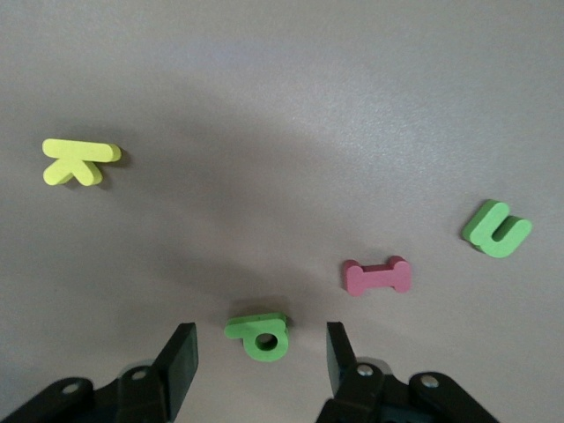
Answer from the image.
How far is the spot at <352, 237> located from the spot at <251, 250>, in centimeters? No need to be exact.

5 centimetres

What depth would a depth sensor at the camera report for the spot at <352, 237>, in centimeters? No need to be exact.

17 centimetres

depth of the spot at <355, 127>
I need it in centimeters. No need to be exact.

16 centimetres

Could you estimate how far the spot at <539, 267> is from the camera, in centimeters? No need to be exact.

17 centimetres

